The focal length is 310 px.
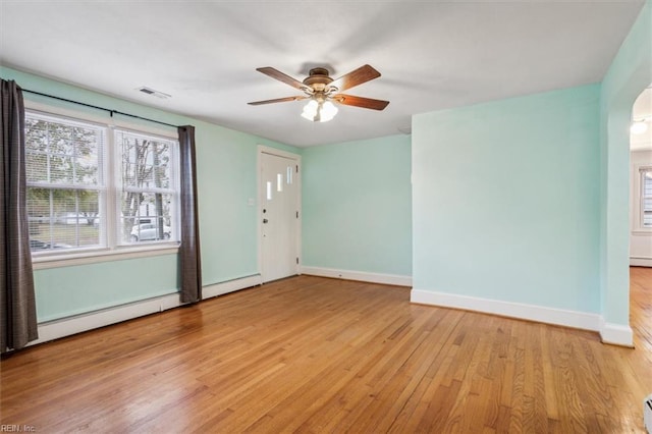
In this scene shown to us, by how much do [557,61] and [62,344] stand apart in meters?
5.05

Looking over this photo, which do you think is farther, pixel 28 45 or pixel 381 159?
pixel 381 159

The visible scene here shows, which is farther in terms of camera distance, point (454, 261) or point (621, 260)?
point (454, 261)

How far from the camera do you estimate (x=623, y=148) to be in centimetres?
272

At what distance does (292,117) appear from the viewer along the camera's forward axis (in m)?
4.10

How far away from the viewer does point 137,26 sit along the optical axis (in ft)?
6.94

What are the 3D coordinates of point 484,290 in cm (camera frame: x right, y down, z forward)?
(187, 87, 368)

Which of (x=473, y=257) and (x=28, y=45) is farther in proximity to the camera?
(x=473, y=257)

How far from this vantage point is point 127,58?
2.55m

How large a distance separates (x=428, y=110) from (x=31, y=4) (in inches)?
145

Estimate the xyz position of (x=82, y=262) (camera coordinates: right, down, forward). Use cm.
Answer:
(-248, 46, 316)

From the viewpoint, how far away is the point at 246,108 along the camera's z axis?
12.4 feet

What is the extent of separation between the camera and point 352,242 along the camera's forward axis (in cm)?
556

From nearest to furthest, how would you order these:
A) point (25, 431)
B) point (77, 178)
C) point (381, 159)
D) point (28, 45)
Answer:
1. point (25, 431)
2. point (28, 45)
3. point (77, 178)
4. point (381, 159)

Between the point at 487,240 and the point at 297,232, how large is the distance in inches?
136

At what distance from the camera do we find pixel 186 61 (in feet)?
8.56

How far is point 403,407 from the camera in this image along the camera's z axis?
6.33 ft

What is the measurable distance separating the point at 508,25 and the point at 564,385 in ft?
8.20

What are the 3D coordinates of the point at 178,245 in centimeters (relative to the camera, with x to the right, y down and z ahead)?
(-192, 37, 405)

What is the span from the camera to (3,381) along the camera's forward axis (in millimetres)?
2227

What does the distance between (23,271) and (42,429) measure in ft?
5.07

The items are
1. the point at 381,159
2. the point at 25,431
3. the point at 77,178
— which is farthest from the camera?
the point at 381,159

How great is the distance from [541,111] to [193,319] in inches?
176
